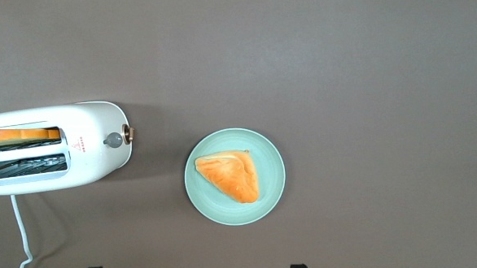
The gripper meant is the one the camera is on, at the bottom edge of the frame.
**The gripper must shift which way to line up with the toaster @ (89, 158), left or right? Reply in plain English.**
Relative to the end effector, the toaster @ (89, 158) falls on the left.

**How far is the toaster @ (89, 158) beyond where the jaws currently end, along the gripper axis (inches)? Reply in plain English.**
Along the gripper's pointing direction, the toaster @ (89, 158) lies ahead of the fingertips by 12.8 inches.

